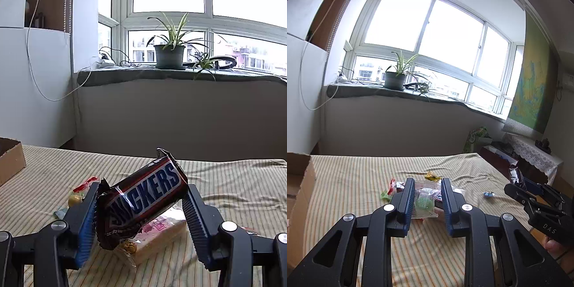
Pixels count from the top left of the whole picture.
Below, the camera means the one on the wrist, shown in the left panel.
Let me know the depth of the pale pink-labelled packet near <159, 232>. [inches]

8.9 inches

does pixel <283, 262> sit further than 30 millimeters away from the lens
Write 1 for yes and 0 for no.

1

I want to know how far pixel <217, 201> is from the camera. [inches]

12.6 inches

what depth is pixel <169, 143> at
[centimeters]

87.0 centimeters

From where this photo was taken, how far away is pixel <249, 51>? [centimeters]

130.3 centimeters

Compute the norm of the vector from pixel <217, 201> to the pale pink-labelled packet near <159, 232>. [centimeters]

14.4 centimeters

